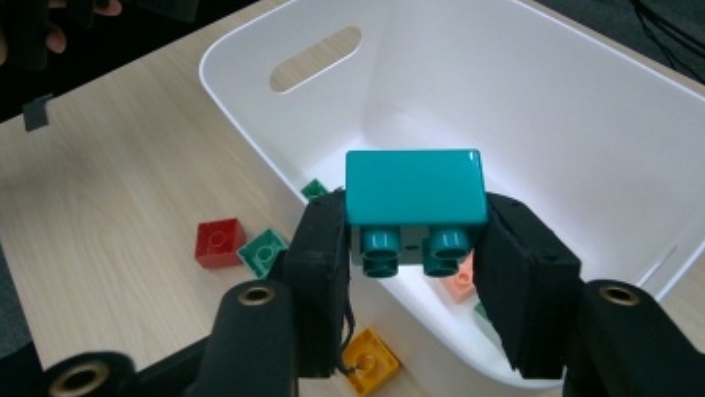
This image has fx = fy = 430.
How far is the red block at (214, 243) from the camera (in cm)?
33.9
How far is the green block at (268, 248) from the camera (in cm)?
32.5
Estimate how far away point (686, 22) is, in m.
1.463
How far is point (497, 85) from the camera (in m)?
0.309
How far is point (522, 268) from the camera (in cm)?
7.5
